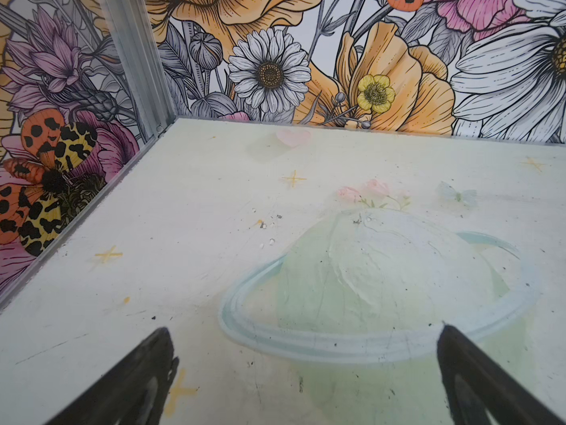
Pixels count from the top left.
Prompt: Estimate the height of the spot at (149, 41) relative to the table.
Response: 0.100m.

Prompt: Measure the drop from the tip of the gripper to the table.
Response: 0.108m.

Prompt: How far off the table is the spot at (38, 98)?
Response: 0.086m.

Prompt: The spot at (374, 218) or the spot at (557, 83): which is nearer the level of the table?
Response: The spot at (374, 218).

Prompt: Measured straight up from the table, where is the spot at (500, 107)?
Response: 0.042m.

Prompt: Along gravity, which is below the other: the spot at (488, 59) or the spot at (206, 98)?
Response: The spot at (206, 98).

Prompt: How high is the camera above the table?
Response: 0.207m.

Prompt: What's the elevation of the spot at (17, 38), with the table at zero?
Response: 0.137m.

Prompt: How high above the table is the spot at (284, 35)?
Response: 0.117m.

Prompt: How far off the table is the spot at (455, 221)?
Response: 0.000m.

